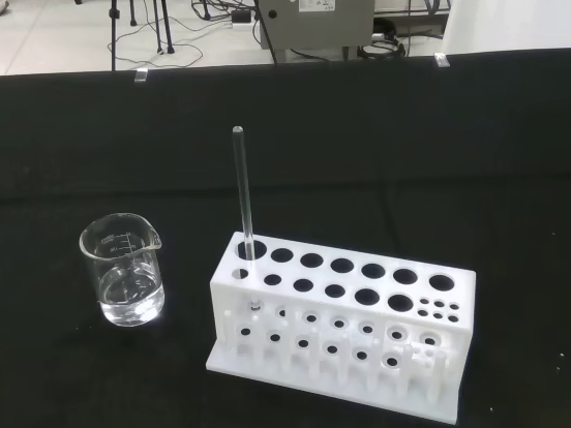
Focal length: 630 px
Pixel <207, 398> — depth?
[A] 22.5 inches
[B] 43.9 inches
A
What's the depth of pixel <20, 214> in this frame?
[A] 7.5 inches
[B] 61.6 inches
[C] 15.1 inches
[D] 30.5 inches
D
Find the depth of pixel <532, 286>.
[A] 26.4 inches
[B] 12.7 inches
A
